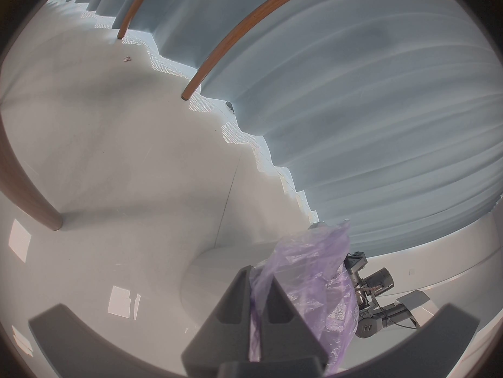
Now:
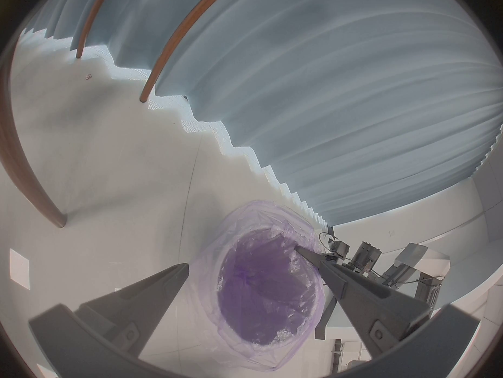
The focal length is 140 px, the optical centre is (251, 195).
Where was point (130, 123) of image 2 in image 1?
[168, 118]
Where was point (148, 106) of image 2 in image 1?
[189, 105]
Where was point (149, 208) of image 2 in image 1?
[175, 224]
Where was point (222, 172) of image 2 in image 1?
[259, 191]
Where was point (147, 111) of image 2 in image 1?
[187, 110]
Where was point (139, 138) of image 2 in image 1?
[176, 137]
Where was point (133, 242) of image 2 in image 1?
[149, 264]
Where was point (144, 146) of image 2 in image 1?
[180, 147]
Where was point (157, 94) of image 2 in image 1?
[202, 93]
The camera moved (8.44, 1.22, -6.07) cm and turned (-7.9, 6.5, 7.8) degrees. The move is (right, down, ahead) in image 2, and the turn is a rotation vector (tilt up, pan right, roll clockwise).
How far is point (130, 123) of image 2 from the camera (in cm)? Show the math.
In image 1: (168, 118)
Lens distortion: too large to triangulate
Estimated depth ≈ 30.2 cm
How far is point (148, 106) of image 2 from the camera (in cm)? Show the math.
In image 1: (189, 105)
Lens distortion: too large to triangulate
Estimated depth ≈ 35.7 cm
